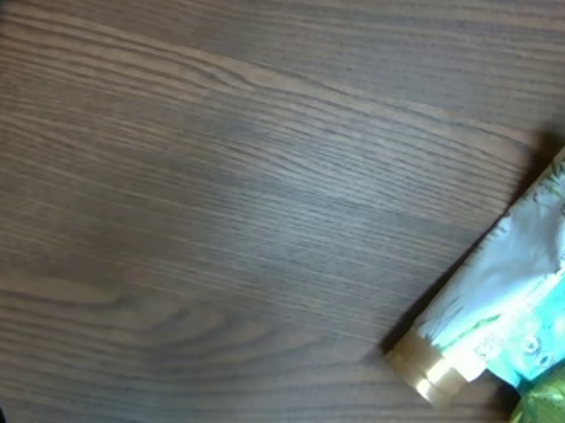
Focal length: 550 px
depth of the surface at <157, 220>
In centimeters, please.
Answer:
roughly 35.1cm
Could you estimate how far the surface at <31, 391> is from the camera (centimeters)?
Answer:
roughly 34.3cm
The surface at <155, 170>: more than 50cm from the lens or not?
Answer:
no
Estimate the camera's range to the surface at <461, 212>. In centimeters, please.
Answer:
roughly 36.6cm
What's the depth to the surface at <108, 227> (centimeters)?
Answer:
roughly 34.8cm
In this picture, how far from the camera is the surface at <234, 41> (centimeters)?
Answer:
roughly 35.6cm
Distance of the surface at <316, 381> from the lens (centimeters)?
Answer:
roughly 35.7cm
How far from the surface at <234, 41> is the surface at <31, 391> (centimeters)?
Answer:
roughly 26.0cm
